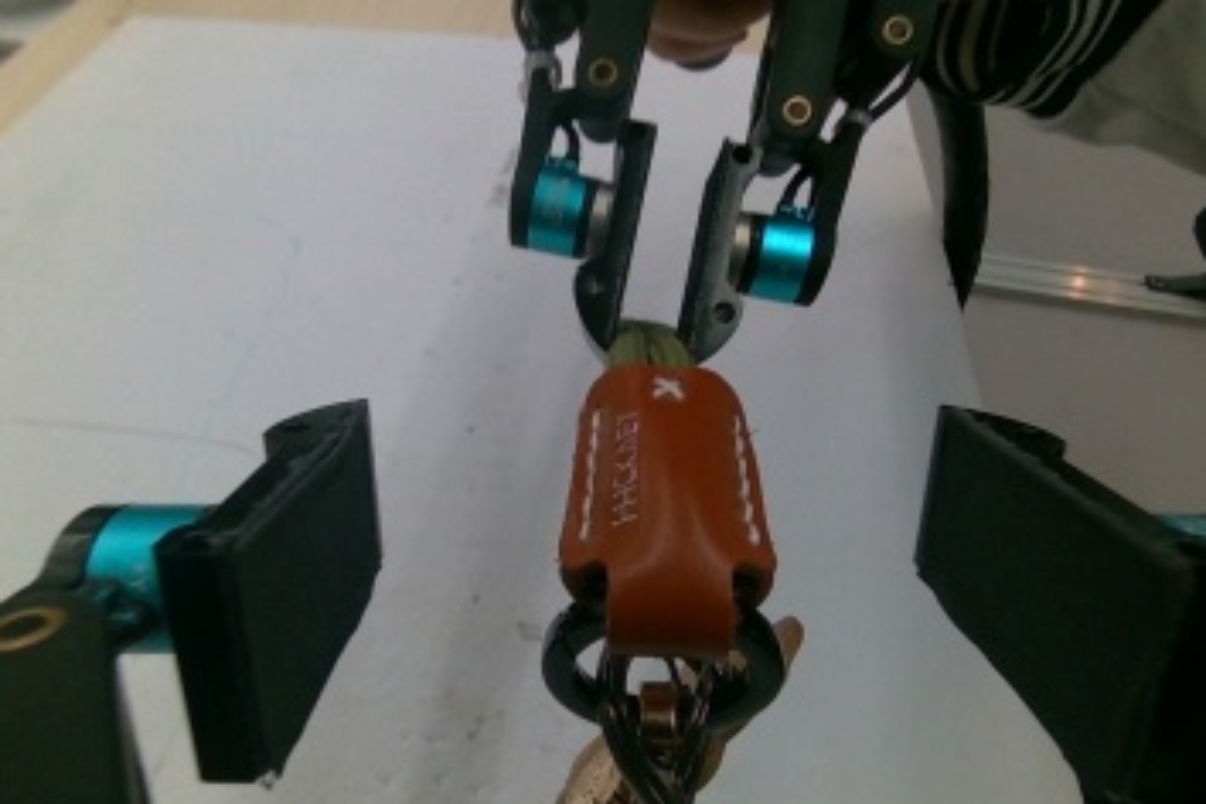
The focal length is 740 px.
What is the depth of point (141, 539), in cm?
7.3
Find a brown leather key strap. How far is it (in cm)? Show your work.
Position in the image: (669, 553)
Endpoints: (569, 505), (763, 518)
Size in the image = sqrt((763 - 569)^2 + (518 - 505)^2) = 194 px
Actual size ≈ 2.2 cm
Depth = focal length * actual size / size in the image = 740 * 2.2 / 194 = 8.4 cm
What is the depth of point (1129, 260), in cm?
104.6
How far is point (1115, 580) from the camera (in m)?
0.066
